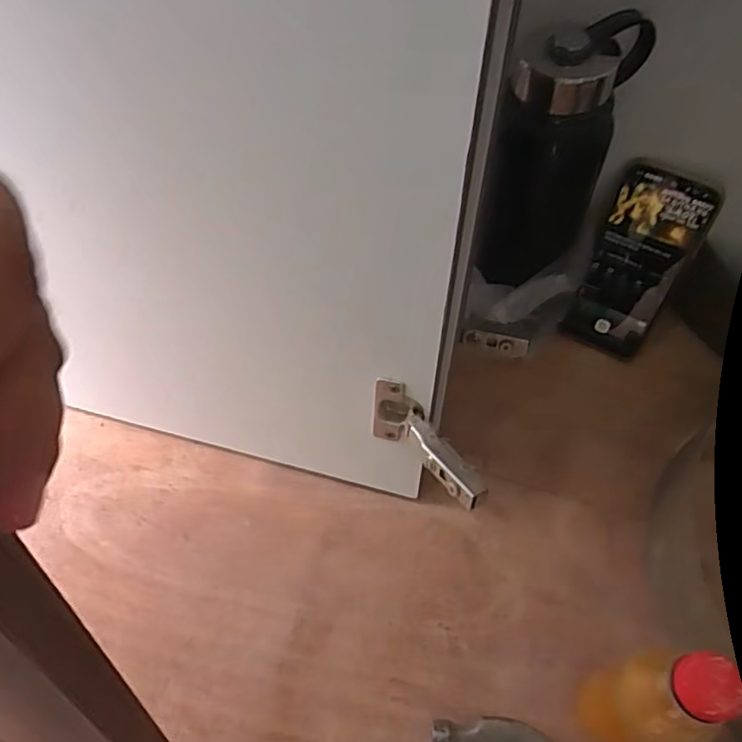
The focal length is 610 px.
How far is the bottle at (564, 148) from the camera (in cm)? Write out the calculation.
Edges: (627, 8), (514, 287)
Actual size across the line of sight: about 22.2 cm
Apparent size = sqrt((627 - 514)^2 + (287 - 8)^2) = 301 px
Distance from the camera = focal length * actual size / apparent size = 610 * 22.2 / 301 = 45.0 cm
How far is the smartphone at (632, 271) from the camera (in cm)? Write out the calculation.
Edges: (680, 173), (605, 351)
Actual size across the line of sight: about 16.9 cm
Apparent size = sqrt((680 - 605)^2 + (351 - 173)^2) = 193 px
Distance from the camera = focal length * actual size / apparent size = 610 * 16.9 / 193 = 53.4 cm
